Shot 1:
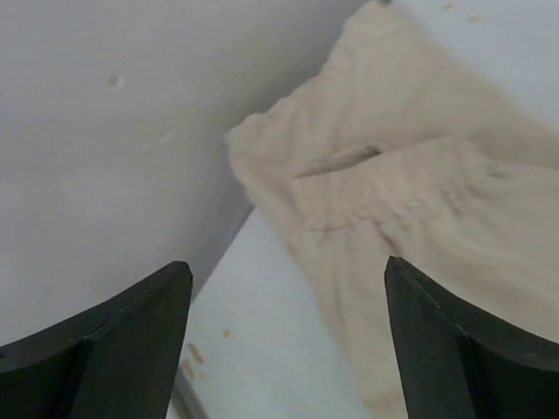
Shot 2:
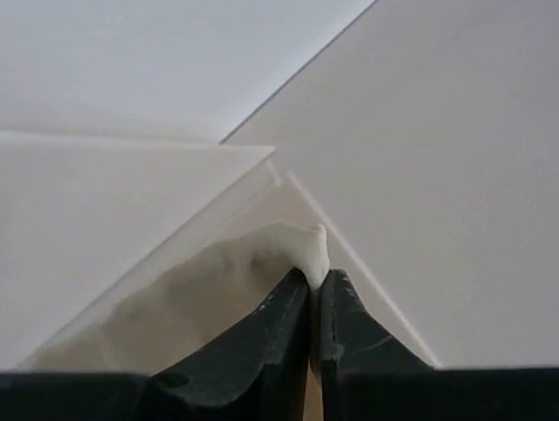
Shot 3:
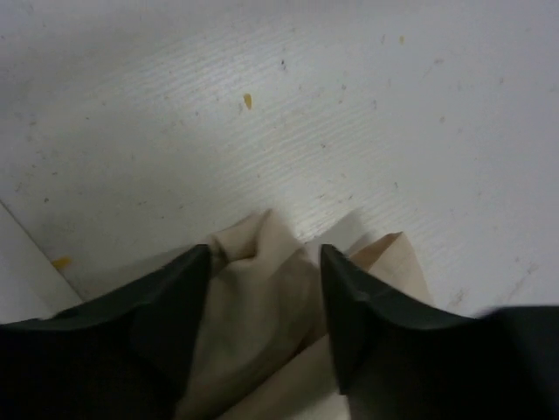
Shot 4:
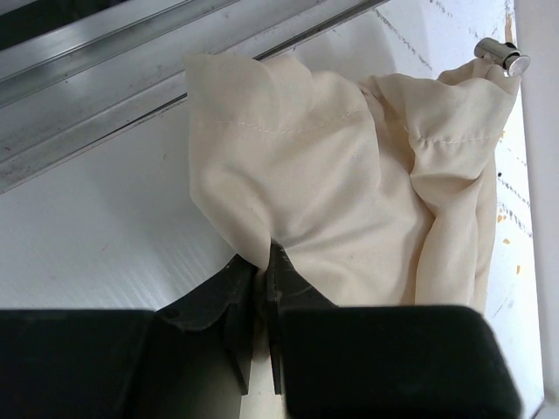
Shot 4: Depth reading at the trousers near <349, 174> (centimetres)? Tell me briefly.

Roughly 16.0cm from the viewpoint.

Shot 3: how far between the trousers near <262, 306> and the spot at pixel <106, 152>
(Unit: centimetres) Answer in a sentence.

It's about 9.0cm.

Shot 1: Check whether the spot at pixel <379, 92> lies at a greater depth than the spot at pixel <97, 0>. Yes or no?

Yes.

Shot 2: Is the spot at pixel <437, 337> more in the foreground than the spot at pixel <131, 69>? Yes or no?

No.

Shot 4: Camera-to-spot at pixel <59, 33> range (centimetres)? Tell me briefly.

About 15.8cm from the camera.

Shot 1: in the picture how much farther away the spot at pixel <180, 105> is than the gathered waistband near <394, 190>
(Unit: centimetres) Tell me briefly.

Around 11.5cm deeper.

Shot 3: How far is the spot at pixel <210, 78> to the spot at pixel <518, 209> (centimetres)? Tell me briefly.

About 20.6cm apart.

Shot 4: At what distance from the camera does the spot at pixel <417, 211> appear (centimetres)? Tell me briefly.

Looks like 18.6cm.

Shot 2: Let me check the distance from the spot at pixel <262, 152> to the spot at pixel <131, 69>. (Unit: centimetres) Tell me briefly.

Straight line: 20.1cm.

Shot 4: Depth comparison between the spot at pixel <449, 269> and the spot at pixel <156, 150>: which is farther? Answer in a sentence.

The spot at pixel <449, 269> is farther.

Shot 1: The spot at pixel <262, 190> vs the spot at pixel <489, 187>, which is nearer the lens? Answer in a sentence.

It's the spot at pixel <489, 187>.

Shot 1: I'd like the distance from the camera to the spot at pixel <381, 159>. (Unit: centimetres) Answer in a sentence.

It's roughly 32.2cm from the lens.

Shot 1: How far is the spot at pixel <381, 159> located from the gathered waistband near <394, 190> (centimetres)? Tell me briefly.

Best guess: 2.6cm.

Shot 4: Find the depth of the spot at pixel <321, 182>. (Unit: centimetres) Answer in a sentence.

I'd estimate 15.2cm.

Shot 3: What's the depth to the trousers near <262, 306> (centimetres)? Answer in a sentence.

That's 15.2cm.

